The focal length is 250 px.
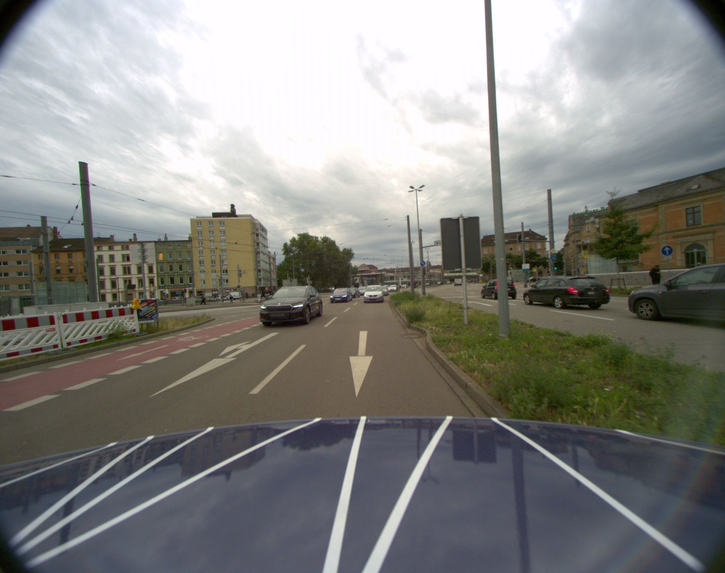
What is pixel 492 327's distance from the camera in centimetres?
783

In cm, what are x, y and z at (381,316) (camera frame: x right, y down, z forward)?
(95, 142, 1365)

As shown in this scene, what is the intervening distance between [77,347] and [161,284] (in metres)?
77.6

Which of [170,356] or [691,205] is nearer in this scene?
[170,356]

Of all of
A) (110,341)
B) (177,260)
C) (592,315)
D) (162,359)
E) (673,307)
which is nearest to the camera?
(162,359)

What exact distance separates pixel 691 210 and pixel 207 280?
3701 inches

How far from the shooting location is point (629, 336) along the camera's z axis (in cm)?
649

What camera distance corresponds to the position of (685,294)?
6631mm

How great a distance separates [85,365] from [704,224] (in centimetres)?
5725

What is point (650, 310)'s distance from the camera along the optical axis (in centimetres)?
747

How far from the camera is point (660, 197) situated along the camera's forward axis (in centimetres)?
3688

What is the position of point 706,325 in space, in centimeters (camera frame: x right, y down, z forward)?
(839, 88, 624)

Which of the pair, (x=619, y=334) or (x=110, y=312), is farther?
(x=110, y=312)

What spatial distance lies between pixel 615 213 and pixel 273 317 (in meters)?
24.4

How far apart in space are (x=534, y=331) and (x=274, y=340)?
25.7 ft

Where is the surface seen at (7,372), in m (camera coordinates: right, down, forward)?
(-7.76, 1.81, 5.55)

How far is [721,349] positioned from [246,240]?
79.4m

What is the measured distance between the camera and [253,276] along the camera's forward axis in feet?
237

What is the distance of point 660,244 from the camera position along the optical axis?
118 ft

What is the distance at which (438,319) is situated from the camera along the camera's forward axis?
31.7 feet

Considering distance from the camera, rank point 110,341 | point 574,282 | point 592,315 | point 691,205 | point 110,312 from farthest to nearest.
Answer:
point 691,205, point 574,282, point 592,315, point 110,312, point 110,341

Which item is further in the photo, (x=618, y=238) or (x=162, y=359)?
(x=618, y=238)

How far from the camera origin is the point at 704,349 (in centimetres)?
515
